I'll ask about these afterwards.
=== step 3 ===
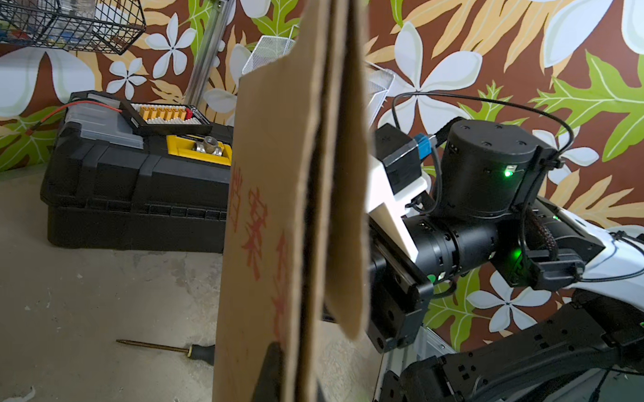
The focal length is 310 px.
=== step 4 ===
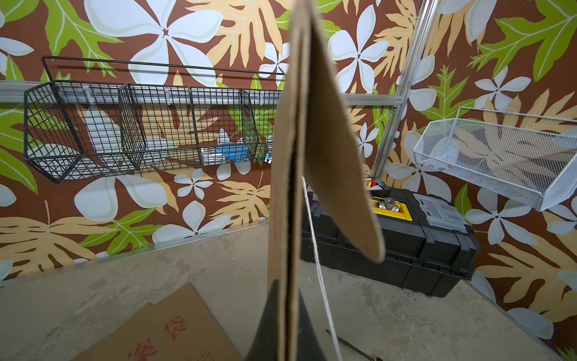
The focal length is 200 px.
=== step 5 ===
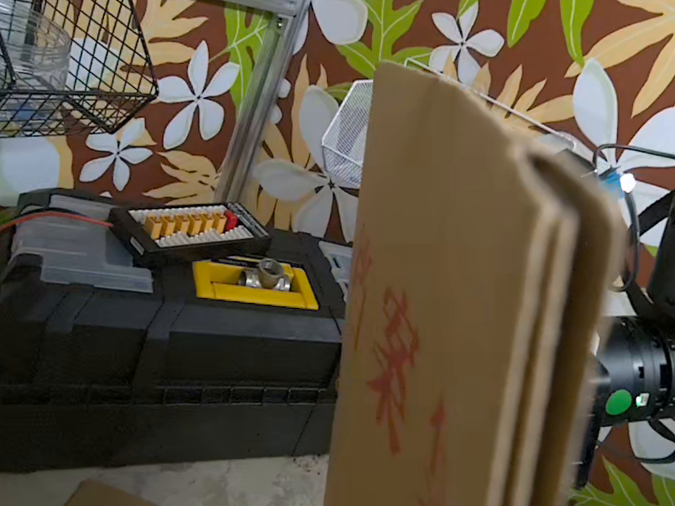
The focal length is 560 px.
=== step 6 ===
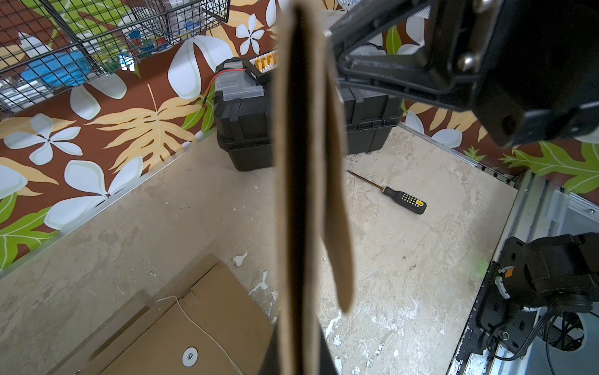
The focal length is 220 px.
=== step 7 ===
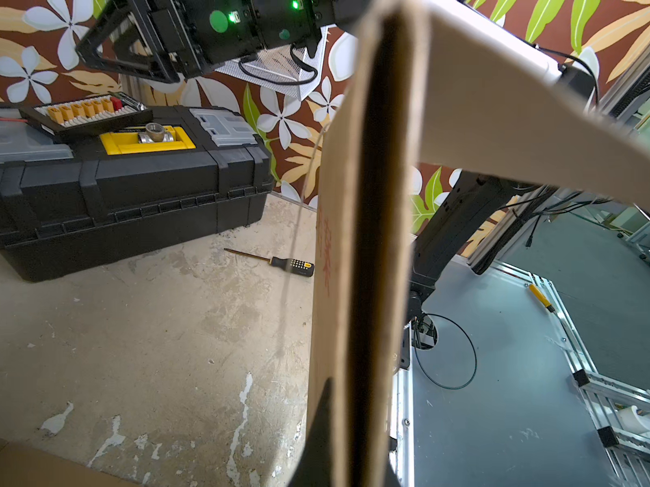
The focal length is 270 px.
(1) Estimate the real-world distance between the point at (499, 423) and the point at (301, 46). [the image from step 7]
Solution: roughly 64.0 centimeters
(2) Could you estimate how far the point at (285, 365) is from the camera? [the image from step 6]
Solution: roughly 6.3 centimeters
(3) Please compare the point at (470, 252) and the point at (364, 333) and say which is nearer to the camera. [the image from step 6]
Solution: the point at (364, 333)
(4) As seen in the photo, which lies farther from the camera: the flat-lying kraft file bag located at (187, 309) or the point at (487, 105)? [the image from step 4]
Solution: the point at (487, 105)
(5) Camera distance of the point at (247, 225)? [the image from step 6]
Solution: roughly 48.7 centimeters
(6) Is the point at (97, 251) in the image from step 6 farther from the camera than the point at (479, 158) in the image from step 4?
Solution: no
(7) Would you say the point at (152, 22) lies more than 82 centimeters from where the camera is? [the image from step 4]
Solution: no
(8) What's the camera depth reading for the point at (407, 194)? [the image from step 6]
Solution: roughly 49.3 centimeters
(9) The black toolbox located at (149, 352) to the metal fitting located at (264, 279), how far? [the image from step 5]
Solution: roughly 13.0 centimeters
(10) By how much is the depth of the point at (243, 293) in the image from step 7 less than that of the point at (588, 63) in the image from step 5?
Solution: 10.3 centimeters
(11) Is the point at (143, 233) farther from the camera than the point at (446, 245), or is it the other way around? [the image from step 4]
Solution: the point at (143, 233)
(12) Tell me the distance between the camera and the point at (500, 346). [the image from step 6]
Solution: roughly 36.3 centimeters
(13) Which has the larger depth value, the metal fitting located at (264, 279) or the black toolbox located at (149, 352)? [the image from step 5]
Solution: the metal fitting
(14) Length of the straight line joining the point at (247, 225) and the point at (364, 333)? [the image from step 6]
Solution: roughly 29.5 centimeters
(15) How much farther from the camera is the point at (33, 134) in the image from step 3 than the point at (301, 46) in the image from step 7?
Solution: 24.9 centimeters
